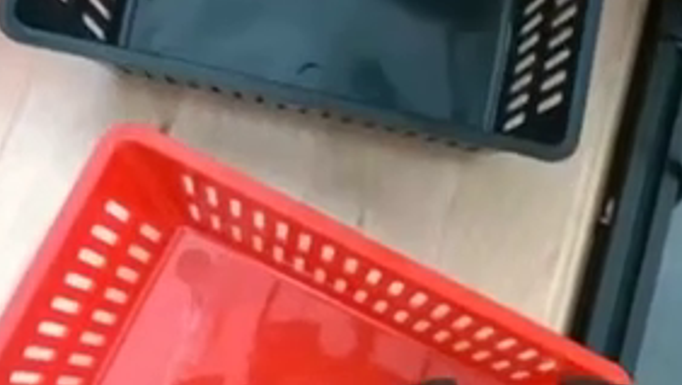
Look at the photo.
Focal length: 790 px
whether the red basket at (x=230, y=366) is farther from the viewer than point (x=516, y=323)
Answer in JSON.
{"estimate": true}

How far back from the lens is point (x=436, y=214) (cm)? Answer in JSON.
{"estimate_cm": 27.1}

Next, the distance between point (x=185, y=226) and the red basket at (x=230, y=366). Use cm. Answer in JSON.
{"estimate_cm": 4.8}

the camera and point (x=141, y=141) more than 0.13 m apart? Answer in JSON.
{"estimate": true}

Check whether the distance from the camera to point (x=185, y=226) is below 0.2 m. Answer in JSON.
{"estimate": false}

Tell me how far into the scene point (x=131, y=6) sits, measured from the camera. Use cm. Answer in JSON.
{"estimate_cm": 27.9}

